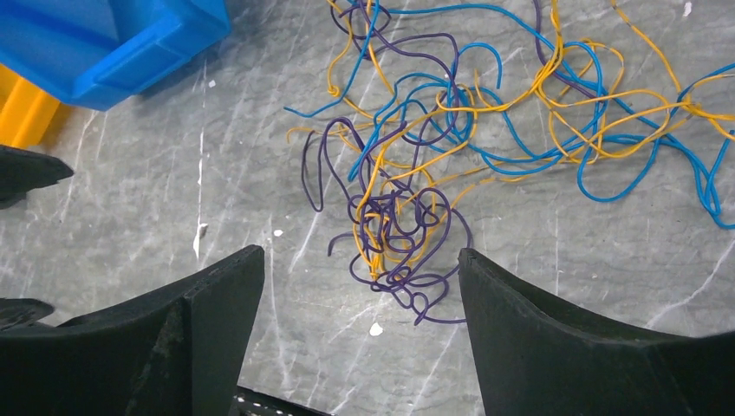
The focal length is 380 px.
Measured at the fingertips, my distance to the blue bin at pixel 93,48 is 34 centimeters.
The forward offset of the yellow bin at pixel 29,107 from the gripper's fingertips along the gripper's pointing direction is 22 centimeters.
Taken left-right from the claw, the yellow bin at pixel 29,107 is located 33 centimeters to the left.
